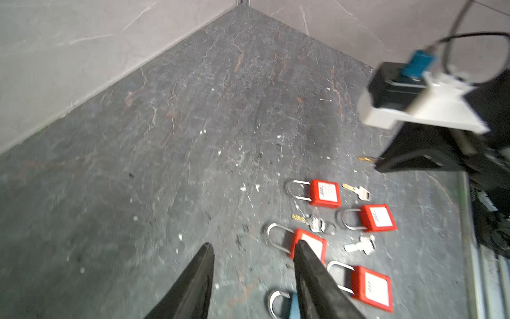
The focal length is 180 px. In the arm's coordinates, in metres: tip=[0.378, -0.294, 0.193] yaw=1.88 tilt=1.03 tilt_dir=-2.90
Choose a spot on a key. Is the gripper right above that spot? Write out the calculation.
Key: pixel (365, 245)
Spot straight below the gripper: (238, 265)
Gap right in the picture ~ 0.201 m
Gap up in the picture ~ 0.026 m
Picture right, in the arm's axes = (cos(yaw), sin(yaw)) = (cos(1.88), sin(1.88)) = (-0.304, 0.953)
Picture up, in the arm's axes = (-sin(yaw), cos(yaw)) = (-0.953, -0.304)
Move = gap right * picture right + gap up * picture up = 0.201 * (-0.304, 0.953) + 0.026 * (-0.953, -0.304) = (-0.086, 0.184) m
New position = tip + move = (0.378, -0.294) + (-0.086, 0.184) = (0.292, -0.110) m
Distance to move = sqrt((-0.086)**2 + 0.184**2) = 0.203 m
Lined up (within 0.02 m)? 0.203 >= 0.02, so no
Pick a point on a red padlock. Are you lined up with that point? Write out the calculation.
Red padlock: pixel (370, 286)
Spot straight below the gripper: (238, 265)
Gap right in the picture ~ 0.178 m
Gap up in the picture ~ -0.023 m
Picture right, in the arm's axes = (cos(yaw), sin(yaw)) = (cos(1.88), sin(1.88)) = (-0.304, 0.953)
Picture up, in the arm's axes = (-sin(yaw), cos(yaw)) = (-0.953, -0.304)
Move = gap right * picture right + gap up * picture up = 0.178 * (-0.304, 0.953) + (-0.023) * (-0.953, -0.304) = (-0.032, 0.177) m
New position = tip + move = (0.378, -0.294) + (-0.032, 0.177) = (0.346, -0.117) m
Distance to move = sqrt((-0.032)**2 + 0.177**2) = 0.180 m
Lined up (within 0.02 m)? 0.180 >= 0.02, so no
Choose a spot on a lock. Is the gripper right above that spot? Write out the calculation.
Lock: pixel (324, 191)
Spot straight below the gripper: (238, 265)
Gap right in the picture ~ 0.140 m
Gap up in the picture ~ 0.099 m
Picture right, in the arm's axes = (cos(yaw), sin(yaw)) = (cos(1.88), sin(1.88)) = (-0.304, 0.953)
Picture up, in the arm's axes = (-sin(yaw), cos(yaw)) = (-0.953, -0.304)
Move = gap right * picture right + gap up * picture up = 0.140 * (-0.304, 0.953) + 0.099 * (-0.953, -0.304) = (-0.137, 0.103) m
New position = tip + move = (0.378, -0.294) + (-0.137, 0.103) = (0.241, -0.191) m
Distance to move = sqrt((-0.137)**2 + 0.103**2) = 0.171 m
Lined up (within 0.02 m)? 0.171 >= 0.02, so no
